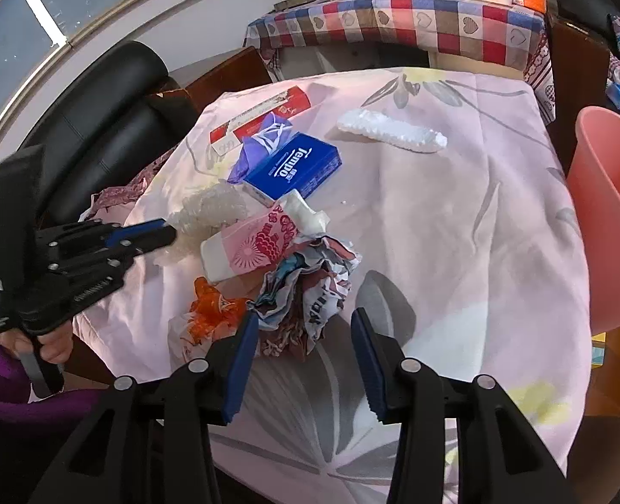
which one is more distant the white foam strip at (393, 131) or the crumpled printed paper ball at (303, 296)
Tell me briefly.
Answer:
The white foam strip.
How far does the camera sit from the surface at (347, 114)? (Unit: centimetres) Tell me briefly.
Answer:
Close to 22.5 cm.
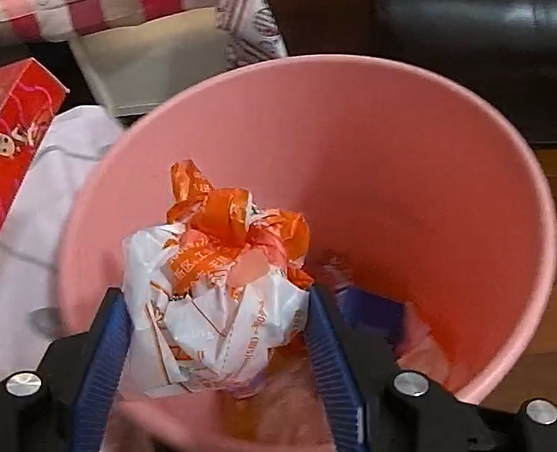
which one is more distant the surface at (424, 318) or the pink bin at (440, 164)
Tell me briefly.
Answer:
The surface at (424, 318).
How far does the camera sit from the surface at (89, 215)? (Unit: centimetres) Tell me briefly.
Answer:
Close to 21.5 cm.
